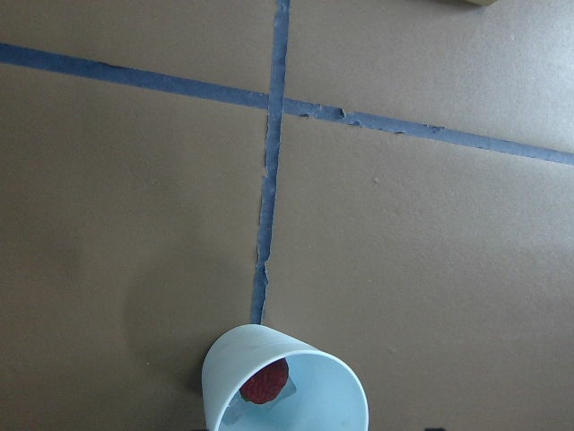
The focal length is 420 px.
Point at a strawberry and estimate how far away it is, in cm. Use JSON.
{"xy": [265, 383], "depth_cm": 24.6}
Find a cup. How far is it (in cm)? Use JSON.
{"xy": [327, 401], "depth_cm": 22.8}
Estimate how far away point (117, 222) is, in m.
0.236
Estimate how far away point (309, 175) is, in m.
0.279
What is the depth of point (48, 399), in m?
0.226
